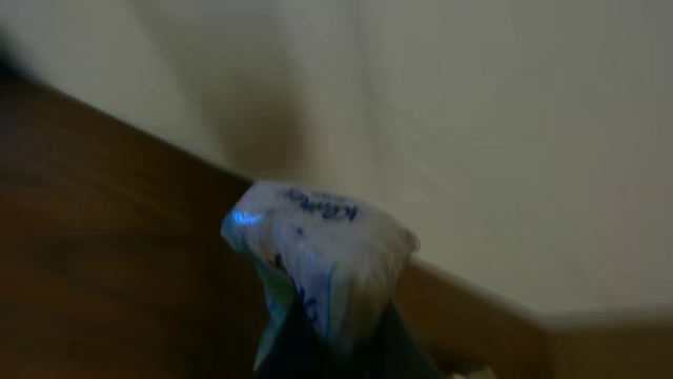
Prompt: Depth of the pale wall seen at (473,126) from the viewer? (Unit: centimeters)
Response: approx. 23.0 centimeters

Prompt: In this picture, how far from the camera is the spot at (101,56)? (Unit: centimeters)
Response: approx. 21.9 centimeters

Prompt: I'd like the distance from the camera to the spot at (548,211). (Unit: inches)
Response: approx. 12.0 inches

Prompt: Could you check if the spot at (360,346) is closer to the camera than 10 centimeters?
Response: yes

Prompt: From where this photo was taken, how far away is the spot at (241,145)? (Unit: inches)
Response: approx. 11.0 inches

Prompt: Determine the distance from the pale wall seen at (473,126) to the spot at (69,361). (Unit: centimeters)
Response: approx. 29.0 centimeters

